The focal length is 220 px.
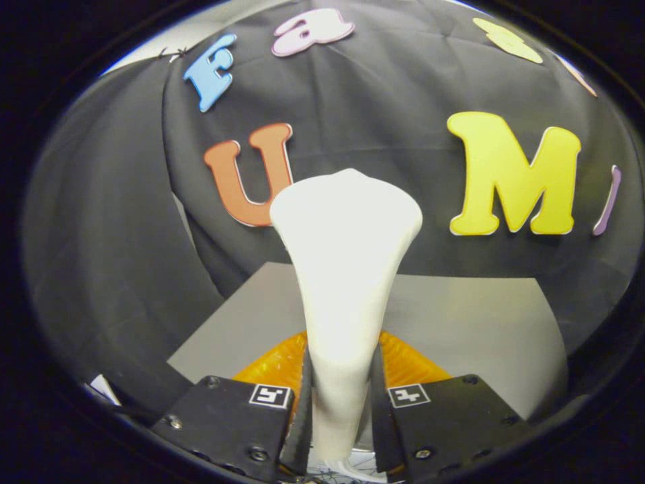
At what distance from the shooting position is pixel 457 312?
202 mm

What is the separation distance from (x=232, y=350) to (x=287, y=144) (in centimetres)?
45.6

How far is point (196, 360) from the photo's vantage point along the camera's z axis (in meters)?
0.20

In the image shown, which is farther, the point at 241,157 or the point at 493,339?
the point at 241,157

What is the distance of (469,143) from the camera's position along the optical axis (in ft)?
0.98

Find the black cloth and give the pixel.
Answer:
(111, 236)

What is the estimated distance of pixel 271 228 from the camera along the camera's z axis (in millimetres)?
565

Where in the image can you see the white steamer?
(345, 269)

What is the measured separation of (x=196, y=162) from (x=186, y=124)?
0.532 feet

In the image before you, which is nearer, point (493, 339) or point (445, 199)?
point (493, 339)

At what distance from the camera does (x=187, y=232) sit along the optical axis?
60.7 cm

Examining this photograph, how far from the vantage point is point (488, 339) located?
5.97 inches

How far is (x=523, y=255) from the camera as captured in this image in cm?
36.0

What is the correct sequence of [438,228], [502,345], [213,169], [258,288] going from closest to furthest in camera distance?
[502,345] < [258,288] < [438,228] < [213,169]

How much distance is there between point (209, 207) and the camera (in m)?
0.57

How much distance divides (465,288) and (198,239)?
72.5 centimetres

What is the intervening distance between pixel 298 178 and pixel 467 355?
47.7 centimetres

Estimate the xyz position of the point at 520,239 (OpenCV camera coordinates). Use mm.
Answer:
(464, -9, 349)

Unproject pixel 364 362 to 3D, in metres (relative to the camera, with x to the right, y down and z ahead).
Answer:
(0.021, 0.076, 0.099)
